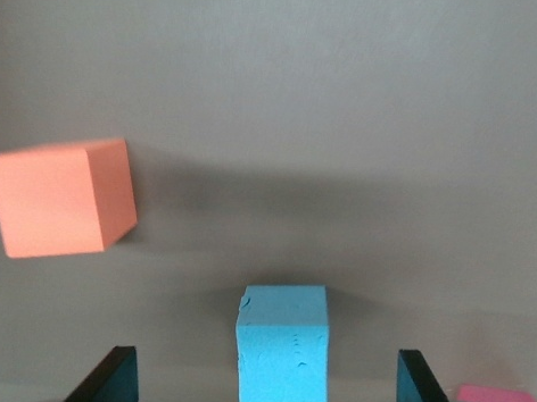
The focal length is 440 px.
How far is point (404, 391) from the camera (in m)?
0.141
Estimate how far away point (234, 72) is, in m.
0.299
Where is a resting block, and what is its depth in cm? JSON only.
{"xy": [282, 329], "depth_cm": 27.6}
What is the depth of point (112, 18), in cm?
29.2
